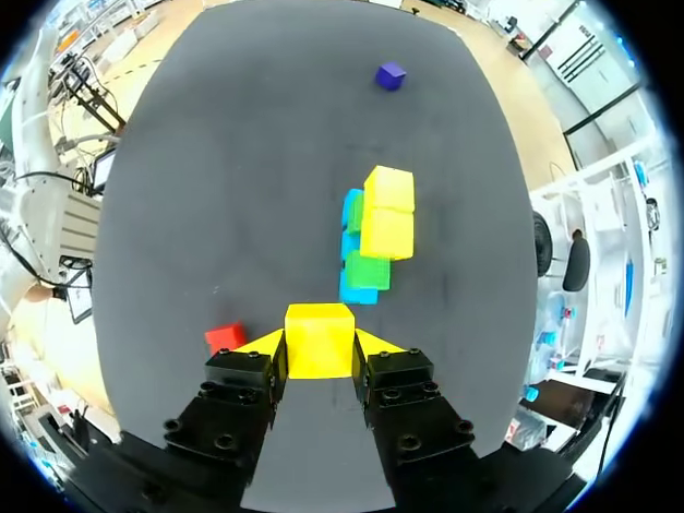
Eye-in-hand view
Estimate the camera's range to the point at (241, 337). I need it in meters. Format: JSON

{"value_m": 0.194}

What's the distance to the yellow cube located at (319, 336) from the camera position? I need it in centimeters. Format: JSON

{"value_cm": 9.6}

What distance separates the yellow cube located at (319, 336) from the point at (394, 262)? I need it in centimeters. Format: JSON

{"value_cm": 15.9}

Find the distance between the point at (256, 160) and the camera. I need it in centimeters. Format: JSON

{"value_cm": 22.7}

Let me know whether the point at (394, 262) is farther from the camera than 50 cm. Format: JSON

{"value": false}

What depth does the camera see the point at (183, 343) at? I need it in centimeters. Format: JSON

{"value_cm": 19.6}

